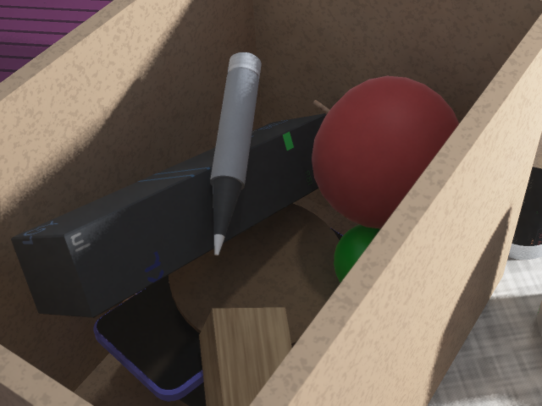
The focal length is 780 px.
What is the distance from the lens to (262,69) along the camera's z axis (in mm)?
530

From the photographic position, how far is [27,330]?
429mm

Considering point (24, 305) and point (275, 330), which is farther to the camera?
point (24, 305)

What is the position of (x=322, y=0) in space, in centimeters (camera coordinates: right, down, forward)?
(3.0, -11.9, 46.0)

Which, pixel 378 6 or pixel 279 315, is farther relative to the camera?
pixel 378 6

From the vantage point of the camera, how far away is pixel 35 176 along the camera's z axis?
38.7cm

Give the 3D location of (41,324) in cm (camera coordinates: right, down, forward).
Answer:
(-12.8, 6.8, 43.8)

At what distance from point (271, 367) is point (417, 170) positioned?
0.383 feet

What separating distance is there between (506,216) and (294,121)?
0.442ft

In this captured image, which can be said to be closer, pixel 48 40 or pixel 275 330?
pixel 275 330

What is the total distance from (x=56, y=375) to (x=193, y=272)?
11.0 cm

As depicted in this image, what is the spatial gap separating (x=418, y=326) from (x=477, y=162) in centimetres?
8.3

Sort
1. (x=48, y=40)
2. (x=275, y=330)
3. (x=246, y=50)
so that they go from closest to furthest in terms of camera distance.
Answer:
1. (x=275, y=330)
2. (x=246, y=50)
3. (x=48, y=40)

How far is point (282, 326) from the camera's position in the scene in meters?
0.386

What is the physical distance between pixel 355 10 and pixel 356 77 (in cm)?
4.7

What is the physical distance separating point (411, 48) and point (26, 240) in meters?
0.236

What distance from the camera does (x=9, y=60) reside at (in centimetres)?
74.4

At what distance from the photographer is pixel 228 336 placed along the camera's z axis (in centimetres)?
37.6

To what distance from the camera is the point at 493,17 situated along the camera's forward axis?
1.319 feet

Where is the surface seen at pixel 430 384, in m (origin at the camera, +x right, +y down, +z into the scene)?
(0.093, 0.106, 0.457)

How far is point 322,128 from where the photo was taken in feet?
1.305

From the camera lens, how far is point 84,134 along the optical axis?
15.99 inches

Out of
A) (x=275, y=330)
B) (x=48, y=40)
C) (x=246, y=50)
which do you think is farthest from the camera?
(x=48, y=40)
